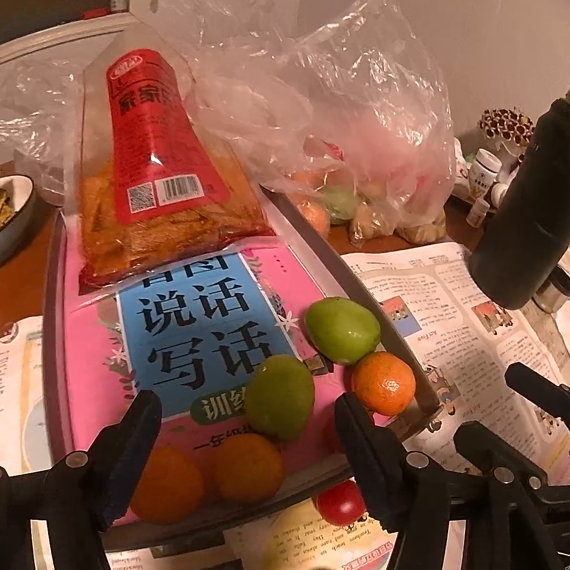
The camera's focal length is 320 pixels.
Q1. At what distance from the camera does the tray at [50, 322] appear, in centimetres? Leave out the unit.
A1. 19.1

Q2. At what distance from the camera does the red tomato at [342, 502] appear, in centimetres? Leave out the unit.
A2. 14.3

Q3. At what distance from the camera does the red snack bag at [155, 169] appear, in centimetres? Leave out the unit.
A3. 21.8

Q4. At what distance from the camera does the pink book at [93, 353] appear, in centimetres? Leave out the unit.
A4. 20.3

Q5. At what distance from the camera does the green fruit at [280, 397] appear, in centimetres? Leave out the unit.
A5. 16.1

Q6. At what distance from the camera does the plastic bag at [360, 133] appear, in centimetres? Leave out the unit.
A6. 23.7

